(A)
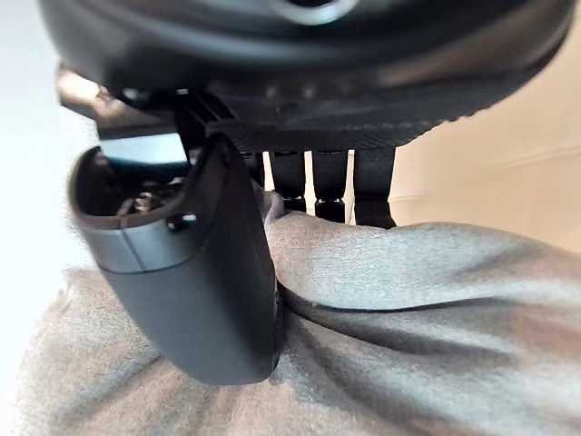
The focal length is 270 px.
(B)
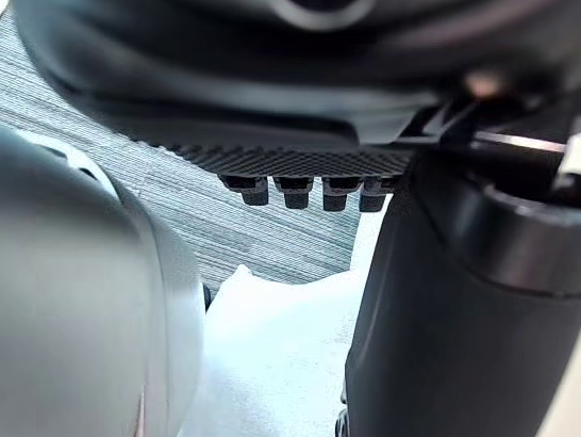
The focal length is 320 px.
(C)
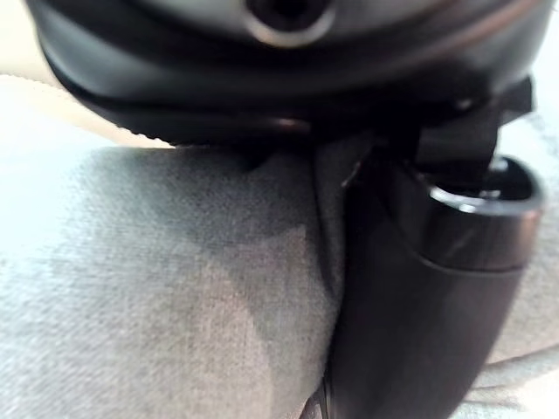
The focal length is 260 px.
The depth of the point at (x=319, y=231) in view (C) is 2.6 inches.
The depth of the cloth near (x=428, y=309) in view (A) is 3.4 inches.
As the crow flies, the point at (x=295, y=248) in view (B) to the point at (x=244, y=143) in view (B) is 23.8 inches.
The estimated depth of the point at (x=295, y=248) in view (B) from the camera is 26.1 inches.
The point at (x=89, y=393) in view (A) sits 3.2 inches from the camera.
